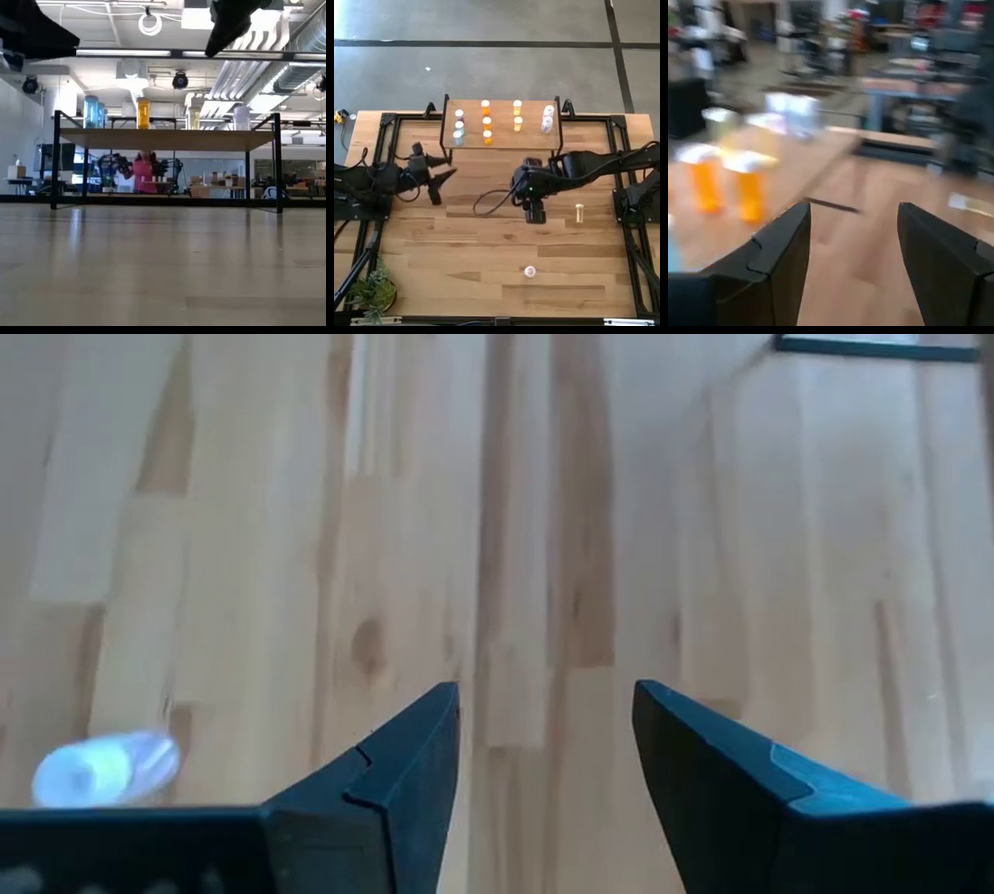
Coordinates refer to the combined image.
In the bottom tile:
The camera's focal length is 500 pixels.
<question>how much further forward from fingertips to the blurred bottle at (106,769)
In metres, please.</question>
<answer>Approximately 0.09 metres.</answer>
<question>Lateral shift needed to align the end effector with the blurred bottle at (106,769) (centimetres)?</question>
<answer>About 20 centimetres left.</answer>
